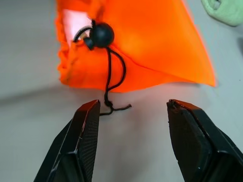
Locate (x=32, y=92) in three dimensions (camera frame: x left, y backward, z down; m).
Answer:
(0.074, -0.125, 0.001)

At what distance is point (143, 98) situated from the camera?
0.539 ft

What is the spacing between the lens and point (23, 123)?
4.42 inches

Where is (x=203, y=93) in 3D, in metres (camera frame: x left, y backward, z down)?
(-0.124, -0.221, 0.003)

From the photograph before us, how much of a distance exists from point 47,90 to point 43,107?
1.5 centimetres

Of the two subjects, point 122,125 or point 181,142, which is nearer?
point 181,142

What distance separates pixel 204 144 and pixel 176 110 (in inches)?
1.07

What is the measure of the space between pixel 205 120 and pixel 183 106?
0.048ft

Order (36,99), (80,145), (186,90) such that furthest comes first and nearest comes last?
(186,90), (36,99), (80,145)

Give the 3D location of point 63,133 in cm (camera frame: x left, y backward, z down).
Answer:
(2.5, -6.6, 1.9)

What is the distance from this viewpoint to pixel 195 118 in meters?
0.069

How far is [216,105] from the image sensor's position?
22.2 centimetres

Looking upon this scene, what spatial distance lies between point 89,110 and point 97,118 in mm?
14

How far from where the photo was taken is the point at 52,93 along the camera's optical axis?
13.0 cm

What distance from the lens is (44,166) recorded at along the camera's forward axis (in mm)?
56

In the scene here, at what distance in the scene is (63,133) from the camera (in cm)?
6.7

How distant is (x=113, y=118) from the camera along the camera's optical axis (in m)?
0.139

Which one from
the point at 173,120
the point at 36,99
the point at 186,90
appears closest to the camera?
the point at 173,120

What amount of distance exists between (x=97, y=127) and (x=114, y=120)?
0.048 meters

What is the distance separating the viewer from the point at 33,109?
12.0 centimetres

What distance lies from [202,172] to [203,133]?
0.016 m

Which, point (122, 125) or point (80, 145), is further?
point (122, 125)

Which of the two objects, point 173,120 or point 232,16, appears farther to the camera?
point 232,16
